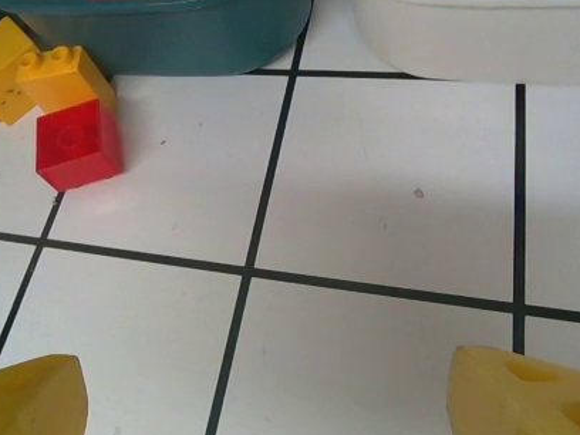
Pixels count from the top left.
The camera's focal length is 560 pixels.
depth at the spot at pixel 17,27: 27 centimeters
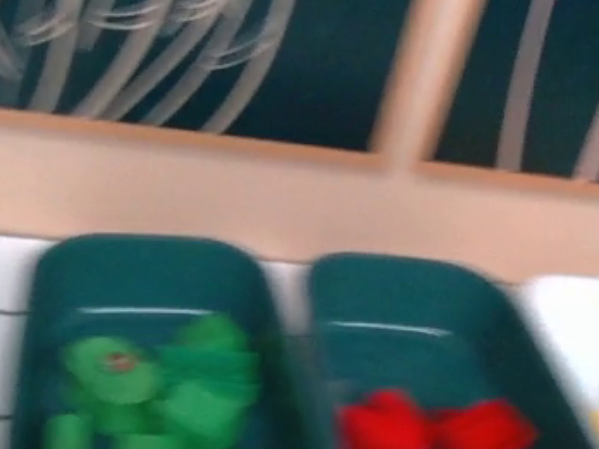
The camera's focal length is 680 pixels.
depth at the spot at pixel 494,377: 50 centimeters
